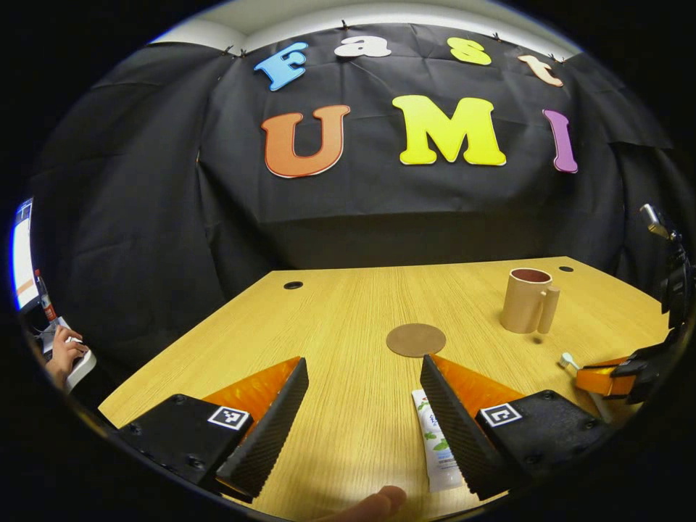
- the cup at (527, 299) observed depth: 25.6 centimetres
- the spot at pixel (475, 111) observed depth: 51.7 centimetres
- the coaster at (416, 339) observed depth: 30.7 centimetres
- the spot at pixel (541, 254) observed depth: 58.9 centimetres
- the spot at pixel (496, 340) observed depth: 26.6 centimetres
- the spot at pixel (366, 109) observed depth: 58.0 centimetres
